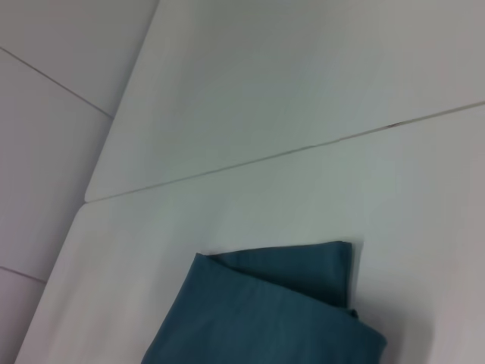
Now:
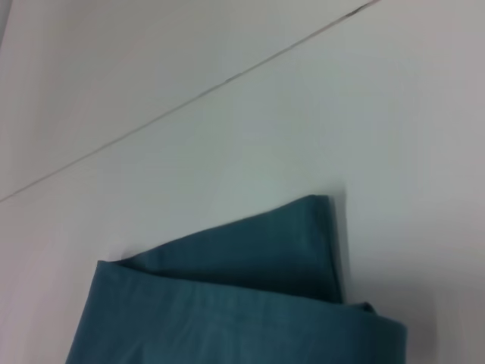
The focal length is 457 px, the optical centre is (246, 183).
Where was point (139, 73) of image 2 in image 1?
[242, 123]
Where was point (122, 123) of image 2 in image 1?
[224, 158]
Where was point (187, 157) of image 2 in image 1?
[267, 194]
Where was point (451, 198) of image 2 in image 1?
[420, 260]
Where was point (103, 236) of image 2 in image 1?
[199, 236]
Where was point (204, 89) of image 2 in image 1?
[287, 149]
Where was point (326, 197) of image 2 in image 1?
[350, 244]
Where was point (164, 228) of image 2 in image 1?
[243, 240]
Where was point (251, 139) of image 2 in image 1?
[311, 193]
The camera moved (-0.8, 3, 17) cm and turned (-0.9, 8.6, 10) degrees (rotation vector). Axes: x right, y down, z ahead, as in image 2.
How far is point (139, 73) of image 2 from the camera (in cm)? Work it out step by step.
Same point in image 1: (242, 123)
Lens distortion: small
Without the rotation = (242, 123) rotated by (0.9, -8.6, -10) degrees = (162, 122)
Parallax in y = 122 - 73 = 49 px
Pixels from centre = 122 - 183 = -61 px
Depth = (focal length × move down - pixels from centre × move ahead) / parallax = (457 × 3 - (-61) × 17) / 49 = (1371 - (-1037)) / 49 = 2408 / 49 = 49.1 cm
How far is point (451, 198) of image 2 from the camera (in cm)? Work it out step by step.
Same point in image 1: (420, 260)
Lens distortion: small
Without the rotation = (420, 260) rotated by (0.9, -8.6, -10) degrees = (355, 225)
Parallax in x = 355 - 451 = -96 px
Pixels from centre = 355 - 246 = 109 px
Depth = (focal length × move right - pixels from centre × move ahead) / parallax = (457 × (-0.8) - 109 × 17) / (-96) = (-365.6 - 1853) / (-96) = -2218.6 / (-96) = 23.1 cm
